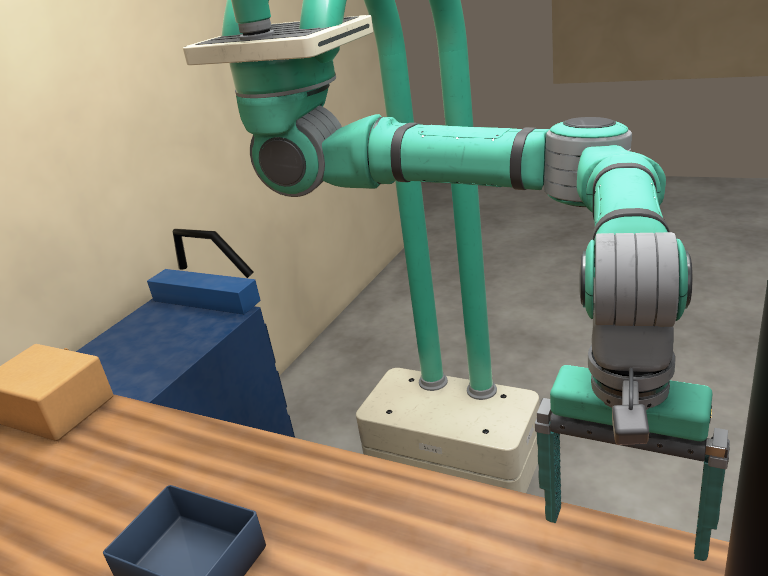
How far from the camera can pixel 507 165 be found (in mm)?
888

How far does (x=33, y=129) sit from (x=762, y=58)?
591.7 centimetres

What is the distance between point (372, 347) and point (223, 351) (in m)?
1.131

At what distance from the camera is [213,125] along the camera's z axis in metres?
2.239

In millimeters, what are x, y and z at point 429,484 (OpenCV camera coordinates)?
(62, 269, 919)

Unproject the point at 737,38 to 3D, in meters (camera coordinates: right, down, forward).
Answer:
(2.992, -2.112, 5.690)

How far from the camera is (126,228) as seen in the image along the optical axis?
1959 mm

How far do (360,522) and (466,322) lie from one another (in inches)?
33.61

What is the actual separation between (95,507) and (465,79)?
1035 millimetres

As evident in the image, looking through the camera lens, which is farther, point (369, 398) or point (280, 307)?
point (280, 307)

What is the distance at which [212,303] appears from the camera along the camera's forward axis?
6.181ft

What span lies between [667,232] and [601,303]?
0.263 ft

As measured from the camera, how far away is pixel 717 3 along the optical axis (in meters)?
5.634

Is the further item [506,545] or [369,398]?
[369,398]

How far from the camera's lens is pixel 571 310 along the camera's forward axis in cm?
286.2

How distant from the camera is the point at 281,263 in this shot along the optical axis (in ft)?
8.727

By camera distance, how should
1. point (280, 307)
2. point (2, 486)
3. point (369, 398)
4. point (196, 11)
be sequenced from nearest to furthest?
point (2, 486)
point (369, 398)
point (196, 11)
point (280, 307)

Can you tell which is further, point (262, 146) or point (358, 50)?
point (358, 50)

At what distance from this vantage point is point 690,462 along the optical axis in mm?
2018

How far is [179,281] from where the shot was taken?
1932mm

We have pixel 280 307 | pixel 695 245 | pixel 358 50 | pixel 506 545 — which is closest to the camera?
pixel 506 545

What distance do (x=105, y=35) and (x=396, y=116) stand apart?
91.5 centimetres

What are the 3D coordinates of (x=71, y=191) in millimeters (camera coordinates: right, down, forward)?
(-829, -256, 1784)
